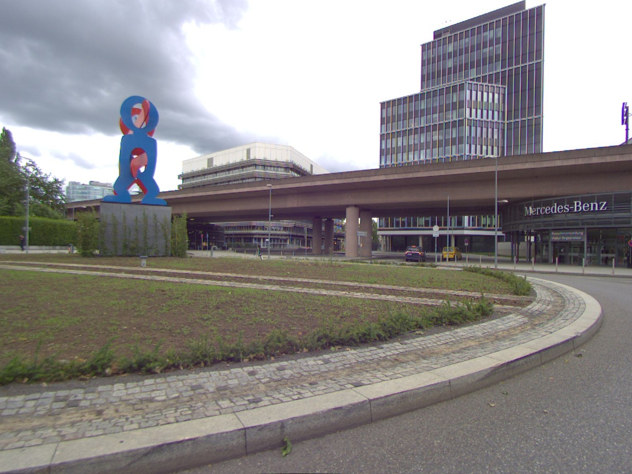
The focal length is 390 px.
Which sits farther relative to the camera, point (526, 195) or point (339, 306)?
point (526, 195)

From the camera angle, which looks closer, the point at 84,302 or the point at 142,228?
the point at 84,302

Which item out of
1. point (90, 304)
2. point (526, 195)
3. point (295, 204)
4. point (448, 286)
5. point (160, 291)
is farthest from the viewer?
point (295, 204)

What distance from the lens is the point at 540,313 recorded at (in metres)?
7.71

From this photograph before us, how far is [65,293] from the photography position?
6.76m

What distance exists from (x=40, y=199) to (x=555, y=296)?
213 feet

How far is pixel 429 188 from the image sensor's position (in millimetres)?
53464

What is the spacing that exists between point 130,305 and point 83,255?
11558 mm

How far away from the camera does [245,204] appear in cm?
7195

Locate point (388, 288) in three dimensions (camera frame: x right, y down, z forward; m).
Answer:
(1.80, 1.23, 9.69)

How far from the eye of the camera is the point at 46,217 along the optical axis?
52.2 metres

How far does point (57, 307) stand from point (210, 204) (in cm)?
7390

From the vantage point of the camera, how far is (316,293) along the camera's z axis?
8220mm

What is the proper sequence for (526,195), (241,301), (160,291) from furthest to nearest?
1. (526,195)
2. (160,291)
3. (241,301)

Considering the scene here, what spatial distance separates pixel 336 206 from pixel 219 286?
5978 cm

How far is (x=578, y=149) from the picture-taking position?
41.2m

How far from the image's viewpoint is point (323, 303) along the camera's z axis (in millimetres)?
7254

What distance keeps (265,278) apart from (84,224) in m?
11.1

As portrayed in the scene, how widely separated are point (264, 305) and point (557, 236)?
155 feet

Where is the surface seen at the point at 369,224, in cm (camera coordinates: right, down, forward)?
(891, -193, 6487)

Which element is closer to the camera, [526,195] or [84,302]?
[84,302]

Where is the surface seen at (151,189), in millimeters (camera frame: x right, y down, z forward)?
(-7941, -2187, 18513)

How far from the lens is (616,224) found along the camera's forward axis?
42.3 metres
